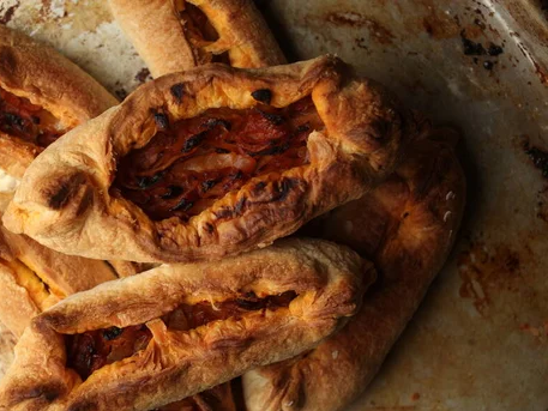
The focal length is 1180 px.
Query: Give your best guess for how wide the golden brown crust at pixel (245,211) is. [inches]
Result: 2.9 in
Query: Estimate the physical length of the golden brown crust at pixel (245,211) from the picture. [inches]
Result: 6.5 in
